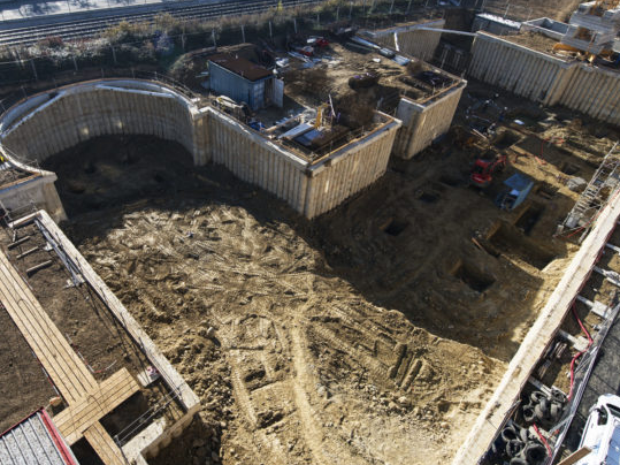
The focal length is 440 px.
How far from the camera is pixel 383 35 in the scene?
37.4m

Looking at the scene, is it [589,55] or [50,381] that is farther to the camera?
[589,55]

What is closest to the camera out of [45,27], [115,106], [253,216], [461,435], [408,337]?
[461,435]

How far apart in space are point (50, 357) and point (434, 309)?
15943mm

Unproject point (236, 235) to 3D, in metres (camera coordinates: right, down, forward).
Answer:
(-3.77, 0.11, 21.91)

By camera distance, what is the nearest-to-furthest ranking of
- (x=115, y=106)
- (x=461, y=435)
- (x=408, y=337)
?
(x=461, y=435)
(x=408, y=337)
(x=115, y=106)

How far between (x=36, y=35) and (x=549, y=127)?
41889mm

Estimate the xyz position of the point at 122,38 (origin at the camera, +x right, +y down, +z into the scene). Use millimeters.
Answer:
(-13934, -14388, 30865)

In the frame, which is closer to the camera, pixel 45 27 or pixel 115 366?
pixel 115 366

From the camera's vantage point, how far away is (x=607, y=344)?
52.3ft

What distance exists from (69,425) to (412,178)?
23.1 metres

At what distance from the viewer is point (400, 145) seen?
29813 mm

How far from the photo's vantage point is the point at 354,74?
101 feet

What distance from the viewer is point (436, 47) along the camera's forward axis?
1710 inches

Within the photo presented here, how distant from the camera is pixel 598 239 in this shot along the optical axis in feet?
66.0

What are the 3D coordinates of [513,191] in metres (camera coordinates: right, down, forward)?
(11.56, -2.42, 26.48)

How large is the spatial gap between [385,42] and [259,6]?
14023 millimetres

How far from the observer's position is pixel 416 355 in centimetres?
1777

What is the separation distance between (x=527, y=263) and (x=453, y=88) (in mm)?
12803

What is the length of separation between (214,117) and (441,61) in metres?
27.7

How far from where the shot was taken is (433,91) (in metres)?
29.6

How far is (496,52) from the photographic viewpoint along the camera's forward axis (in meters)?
39.2

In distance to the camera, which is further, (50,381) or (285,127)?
(285,127)
